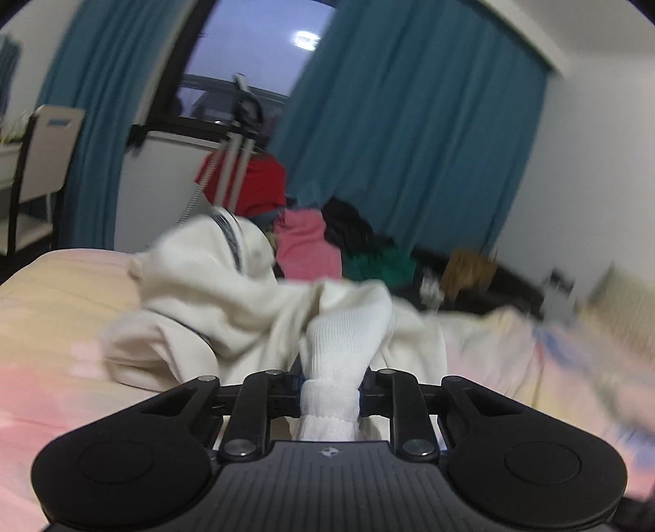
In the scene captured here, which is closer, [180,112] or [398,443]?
[398,443]

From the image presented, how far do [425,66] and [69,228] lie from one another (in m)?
2.21

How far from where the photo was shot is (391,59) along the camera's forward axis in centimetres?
137.4

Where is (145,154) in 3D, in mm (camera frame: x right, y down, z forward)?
(-982, -684, 1389)

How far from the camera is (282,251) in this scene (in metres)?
1.31

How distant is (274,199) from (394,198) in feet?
2.58

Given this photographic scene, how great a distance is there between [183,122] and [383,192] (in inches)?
47.57

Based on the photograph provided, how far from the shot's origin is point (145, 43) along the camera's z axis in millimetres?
1015

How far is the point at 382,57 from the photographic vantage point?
52.06 inches

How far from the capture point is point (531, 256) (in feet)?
5.92

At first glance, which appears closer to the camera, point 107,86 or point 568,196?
point 107,86

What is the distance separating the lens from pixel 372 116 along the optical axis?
4.933ft

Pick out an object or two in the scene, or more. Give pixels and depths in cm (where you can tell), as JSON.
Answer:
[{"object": "chair", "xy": [41, 164]}, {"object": "pastel bedspread", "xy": [57, 295]}, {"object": "crumpled cream zip-up sweatshirt", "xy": [213, 295], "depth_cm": 23.0}]

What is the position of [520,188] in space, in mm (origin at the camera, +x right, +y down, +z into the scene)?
(1477, -681, 1918)

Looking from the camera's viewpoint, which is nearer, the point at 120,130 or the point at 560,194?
the point at 120,130

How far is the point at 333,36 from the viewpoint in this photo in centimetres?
124.0

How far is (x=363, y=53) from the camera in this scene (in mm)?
1310

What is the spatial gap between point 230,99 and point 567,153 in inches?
85.27
